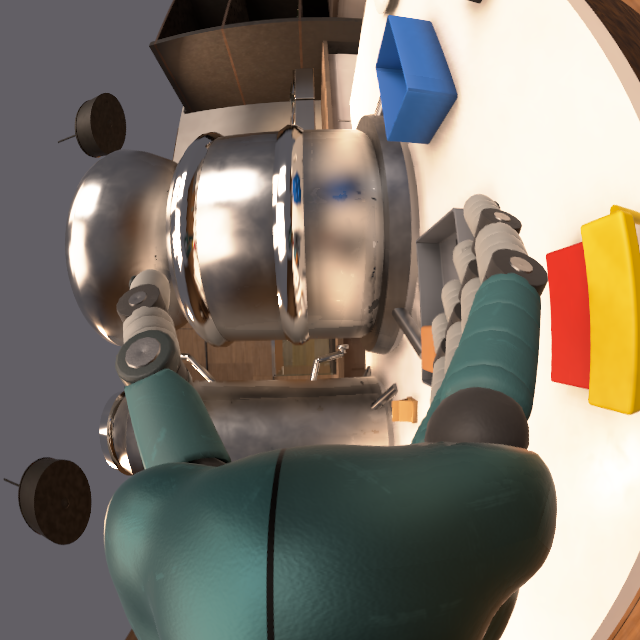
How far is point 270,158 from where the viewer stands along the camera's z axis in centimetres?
61.3

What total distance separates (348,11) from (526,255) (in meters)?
2.904

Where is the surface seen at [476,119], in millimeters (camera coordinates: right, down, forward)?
(192, -246, 306)

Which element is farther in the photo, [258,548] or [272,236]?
[272,236]

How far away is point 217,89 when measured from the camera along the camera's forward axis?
2159 mm

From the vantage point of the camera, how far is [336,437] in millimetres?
797

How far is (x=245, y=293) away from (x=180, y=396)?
593mm

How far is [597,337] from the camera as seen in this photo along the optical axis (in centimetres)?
12.3

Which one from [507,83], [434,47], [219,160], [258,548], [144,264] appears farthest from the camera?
[144,264]

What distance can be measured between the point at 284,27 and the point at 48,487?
3.089 m

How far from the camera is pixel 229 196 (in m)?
0.595

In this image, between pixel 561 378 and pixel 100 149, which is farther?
pixel 100 149

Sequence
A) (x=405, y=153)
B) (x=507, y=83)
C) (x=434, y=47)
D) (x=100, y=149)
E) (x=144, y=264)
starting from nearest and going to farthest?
(x=507, y=83), (x=434, y=47), (x=405, y=153), (x=144, y=264), (x=100, y=149)

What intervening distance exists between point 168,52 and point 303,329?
244.6cm

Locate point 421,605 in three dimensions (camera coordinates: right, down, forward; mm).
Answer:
(10, 27, 21)

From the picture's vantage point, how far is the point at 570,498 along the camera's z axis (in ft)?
0.582

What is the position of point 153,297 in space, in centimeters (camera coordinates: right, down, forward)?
(-6.8, -0.9, 11.8)

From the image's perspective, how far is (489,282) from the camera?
0.073 m

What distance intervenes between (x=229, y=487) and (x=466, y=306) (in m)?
0.098

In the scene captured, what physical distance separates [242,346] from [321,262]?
10.402ft

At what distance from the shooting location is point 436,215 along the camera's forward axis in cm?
48.3

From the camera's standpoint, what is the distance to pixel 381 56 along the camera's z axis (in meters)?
0.441

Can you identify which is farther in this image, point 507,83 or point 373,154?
point 373,154
